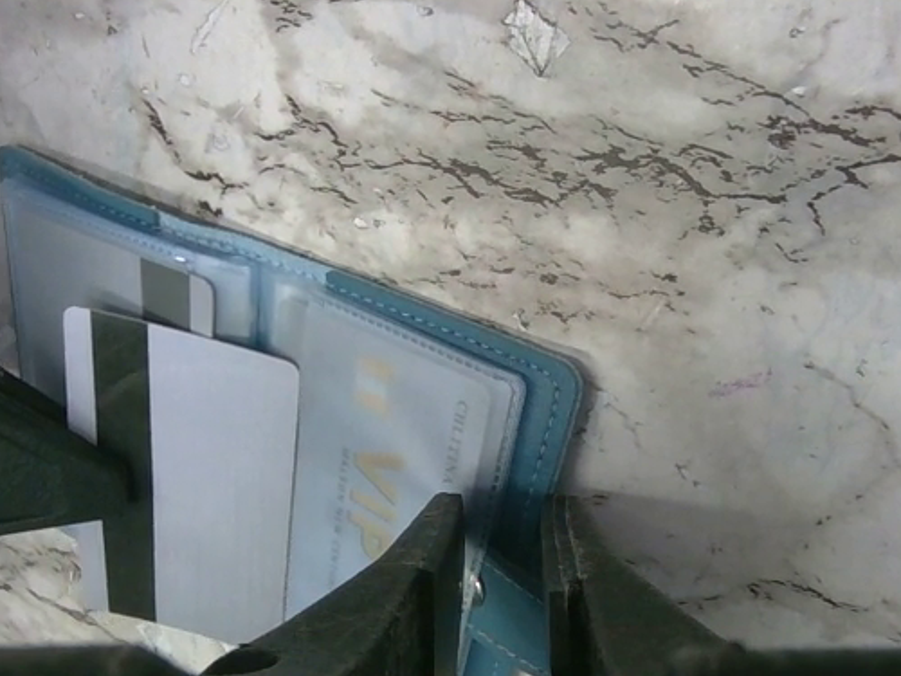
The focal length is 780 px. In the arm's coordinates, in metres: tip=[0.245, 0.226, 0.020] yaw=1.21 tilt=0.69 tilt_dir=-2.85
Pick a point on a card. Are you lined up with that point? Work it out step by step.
Card: at (179, 399)
Where the gripper would land, going straight down: (515, 503)
Error right in the picture: about -0.080 m
Error up in the picture: about 0.013 m
Picture right, in the arm's axes = (cos(yaw), sin(yaw)) = (cos(1.21), sin(1.21)) = (0.353, 0.936)
Picture up, in the arm's axes = (-sin(yaw), cos(yaw)) = (-0.936, 0.353)
Move = error right * picture right + error up * picture up = -0.080 * (0.353, 0.936) + 0.013 * (-0.936, 0.353) = (-0.040, -0.070) m
Target = tip + move = (0.245, 0.226) + (-0.040, -0.070) = (0.205, 0.156) m
Length of the move = sqrt((-0.040)^2 + (-0.070)^2) = 0.081 m
Lined up (within 0.02 m)? 0.081 >= 0.02, so no
